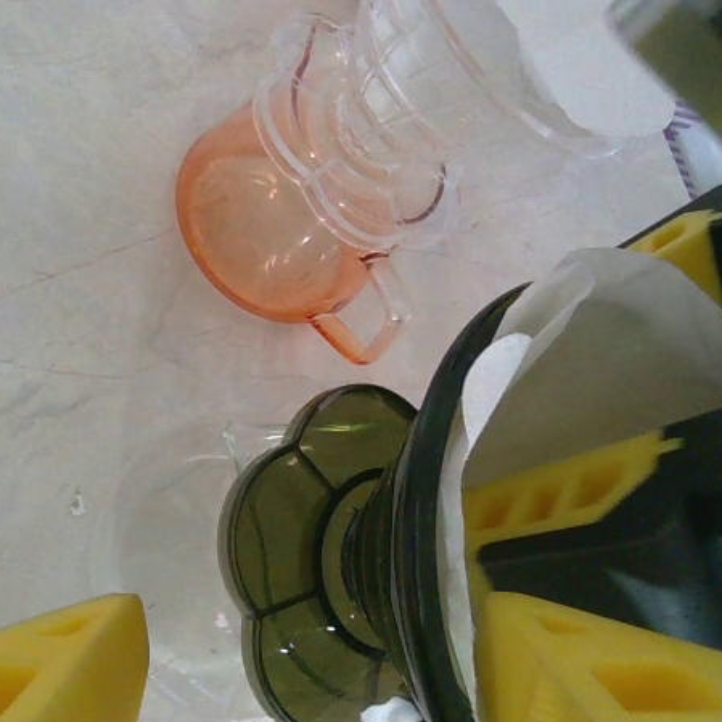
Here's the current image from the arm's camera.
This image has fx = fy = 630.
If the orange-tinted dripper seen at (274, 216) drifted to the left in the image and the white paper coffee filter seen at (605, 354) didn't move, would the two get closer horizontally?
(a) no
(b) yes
a
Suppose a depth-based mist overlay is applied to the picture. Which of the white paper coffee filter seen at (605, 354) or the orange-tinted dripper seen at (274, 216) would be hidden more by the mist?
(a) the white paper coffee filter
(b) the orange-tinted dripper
b
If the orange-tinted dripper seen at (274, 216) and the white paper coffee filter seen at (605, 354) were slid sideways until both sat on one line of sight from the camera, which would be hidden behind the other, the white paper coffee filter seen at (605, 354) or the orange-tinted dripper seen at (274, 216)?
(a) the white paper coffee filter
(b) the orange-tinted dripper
b
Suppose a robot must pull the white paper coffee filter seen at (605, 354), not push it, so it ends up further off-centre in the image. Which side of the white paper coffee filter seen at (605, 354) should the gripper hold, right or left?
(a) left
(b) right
b
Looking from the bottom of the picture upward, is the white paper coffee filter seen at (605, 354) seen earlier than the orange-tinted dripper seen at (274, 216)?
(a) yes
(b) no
a
